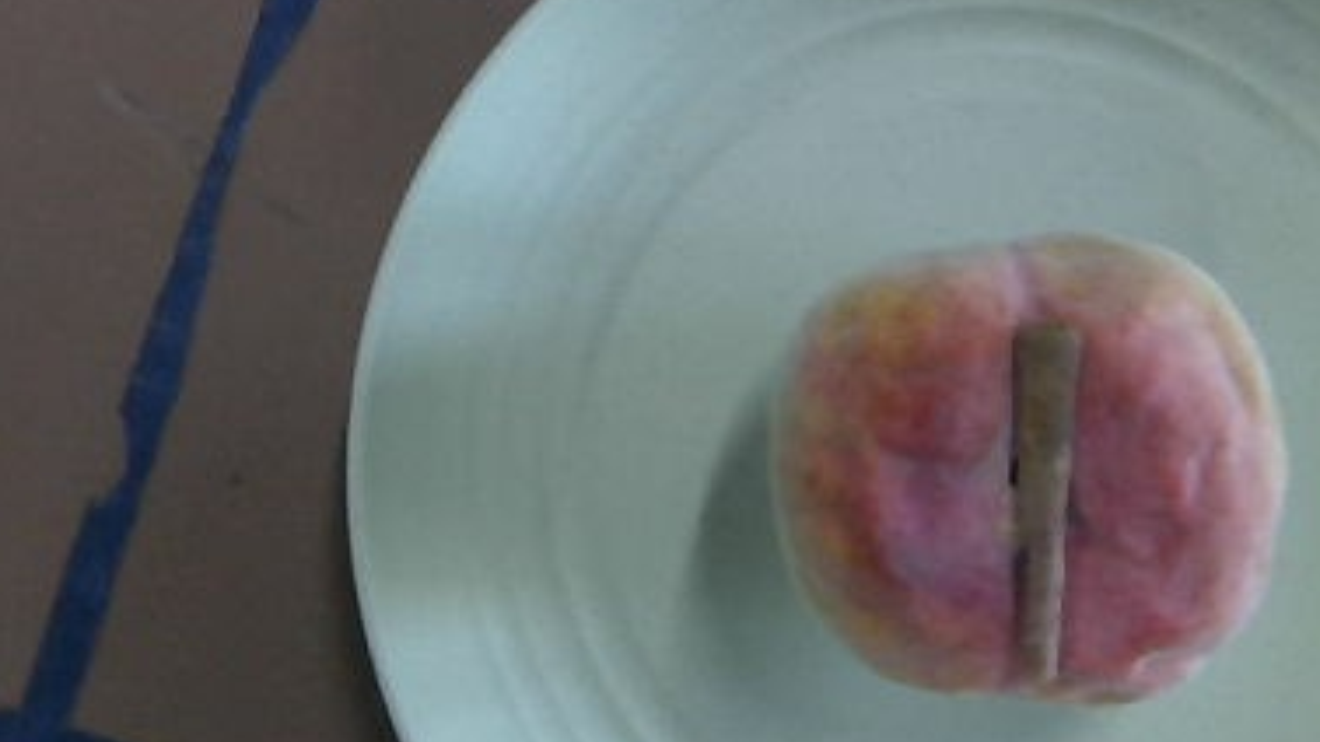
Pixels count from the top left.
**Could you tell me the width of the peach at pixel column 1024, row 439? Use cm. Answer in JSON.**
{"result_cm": 7.3}

